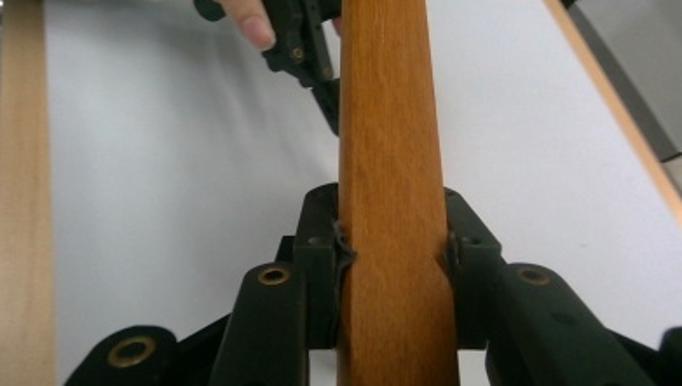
Compute the depth of pixel (478,233) in camera coordinates. [centimetres] -> 8.3 centimetres.
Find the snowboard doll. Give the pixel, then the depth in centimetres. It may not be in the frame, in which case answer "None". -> None
how far is the wooden block at (389,159) from pixel (250,191) in real life
[centimetres]
It may not be in the frame, in which case answer "None". -> 18.1 centimetres.
